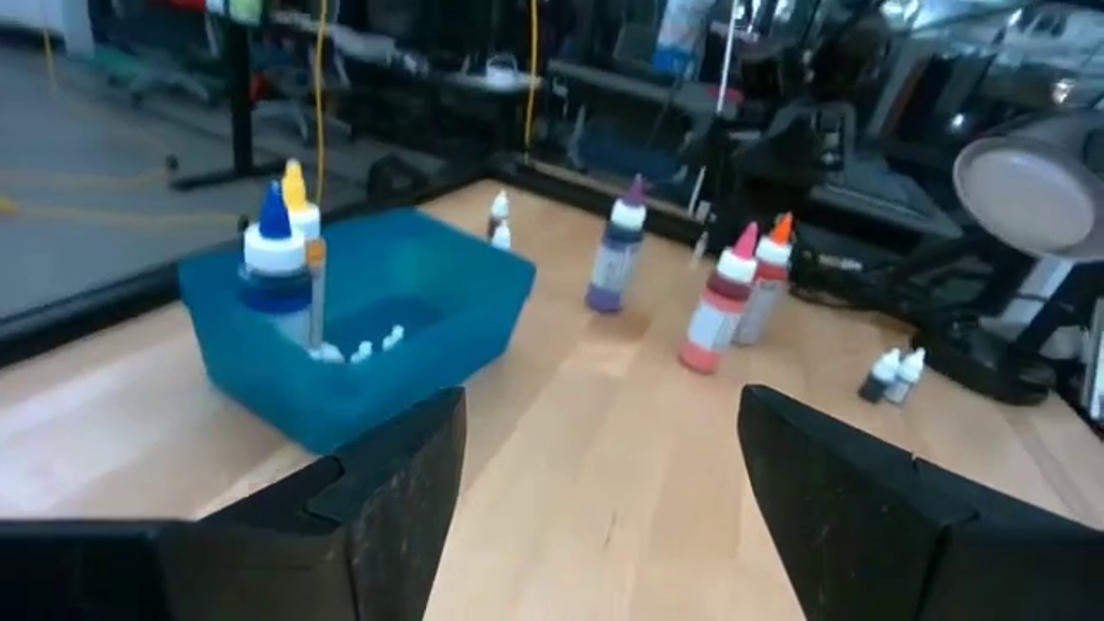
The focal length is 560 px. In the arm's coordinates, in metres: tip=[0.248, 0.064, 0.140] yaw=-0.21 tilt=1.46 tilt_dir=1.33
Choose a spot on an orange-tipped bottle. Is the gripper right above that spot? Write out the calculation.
Orange-tipped bottle: at (297, 195)
Spot straight below the gripper: below the picture
Gap right in the picture ≈ -0.142 m
Gap up in the picture ≈ 0.202 m
Picture right, in the arm's axes = (cos(yaw), sin(yaw)) = (cos(-0.21), sin(-0.21)) = (0.978, -0.208)
Picture up, in the arm's axes = (-sin(yaw), cos(yaw)) = (0.208, 0.978)
Move = gap right × picture right + gap up × picture up = -0.142 × (0.978, -0.208) + 0.202 × (0.208, 0.978) = (-0.097, 0.227) m
Goal = tip + move = (0.248, 0.064) + (-0.097, 0.227) = (0.151, 0.291) m
Length of the move = √((-0.097)² + 0.227²) = 0.247 m
Lined up (within 0.02 m)? 0.247 ≥ 0.02, so no
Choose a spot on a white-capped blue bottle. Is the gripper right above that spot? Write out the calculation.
White-capped blue bottle: at (273, 261)
Spot straight below the gripper: below the picture
Gap right in the picture ≈ -0.137 m
Gap up in the picture ≈ 0.163 m
Picture right, in the arm's axes = (cos(yaw), sin(yaw)) = (cos(-0.21), sin(-0.21)) = (0.978, -0.208)
Picture up, in the arm's axes = (-sin(yaw), cos(yaw)) = (0.208, 0.978)
Move = gap right × picture right + gap up × picture up = -0.137 × (0.978, -0.208) + 0.163 × (0.208, 0.978) = (-0.100, 0.188) m
Goal = tip + move = (0.248, 0.064) + (-0.100, 0.188) = (0.148, 0.252) m
Length of the move = √((-0.100)² + 0.188²) = 0.213 m
Lined up (within 0.02 m)? 0.213 ≥ 0.02, so no
